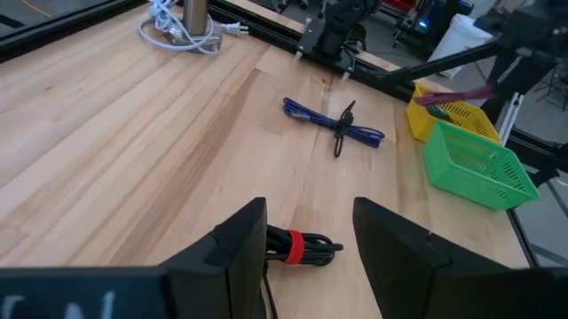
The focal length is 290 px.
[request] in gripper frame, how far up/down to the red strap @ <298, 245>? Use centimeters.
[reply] down: 10.3 cm
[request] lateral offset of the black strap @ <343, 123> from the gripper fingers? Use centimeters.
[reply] right: 8.0 cm
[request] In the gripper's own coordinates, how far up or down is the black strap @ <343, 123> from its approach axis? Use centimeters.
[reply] down: 4.3 cm
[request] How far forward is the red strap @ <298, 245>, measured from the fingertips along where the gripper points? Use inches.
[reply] about 4.8 in
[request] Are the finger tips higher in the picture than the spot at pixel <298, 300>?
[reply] yes
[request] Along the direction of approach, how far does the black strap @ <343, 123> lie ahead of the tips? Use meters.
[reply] about 0.352 m
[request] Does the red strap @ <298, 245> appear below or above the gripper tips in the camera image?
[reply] below
